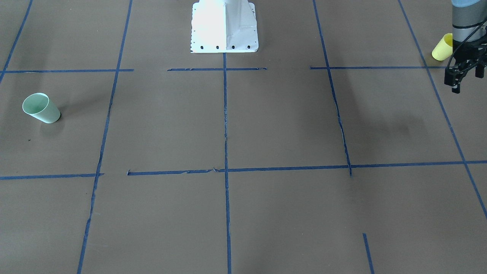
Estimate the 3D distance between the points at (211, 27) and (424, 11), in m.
0.965
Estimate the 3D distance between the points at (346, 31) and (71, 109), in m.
1.104
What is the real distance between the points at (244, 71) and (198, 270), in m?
0.689
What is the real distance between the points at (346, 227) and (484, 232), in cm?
42.1
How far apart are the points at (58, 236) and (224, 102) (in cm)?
63.8
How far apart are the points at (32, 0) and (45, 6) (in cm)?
6.4
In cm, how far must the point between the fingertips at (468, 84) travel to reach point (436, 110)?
14.6
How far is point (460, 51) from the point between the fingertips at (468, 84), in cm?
14.7
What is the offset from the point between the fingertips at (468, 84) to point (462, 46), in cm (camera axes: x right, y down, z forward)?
-10.2, -8.3, -10.2
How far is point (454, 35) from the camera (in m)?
0.743
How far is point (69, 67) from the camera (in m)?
0.971
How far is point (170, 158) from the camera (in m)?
0.845
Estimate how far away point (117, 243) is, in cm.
73.4
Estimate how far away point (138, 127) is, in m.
0.883
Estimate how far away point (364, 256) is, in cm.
74.8
